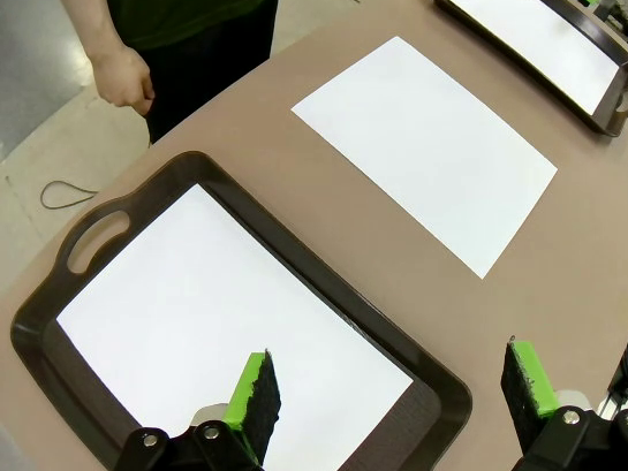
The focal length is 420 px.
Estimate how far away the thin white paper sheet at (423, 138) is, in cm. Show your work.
Actual size ≈ 29.5 cm
Edge pixels: (346, 69), (520, 224)
Apparent size = sqrt((520 - 346)^2 + (224 - 69)^2) = 233 px
Depth = focal length * actual size / apparent size = 420 * 29.5 / 233 = 53.2 cm
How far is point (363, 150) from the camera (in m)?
0.476
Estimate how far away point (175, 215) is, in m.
0.395
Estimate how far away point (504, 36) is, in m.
0.614
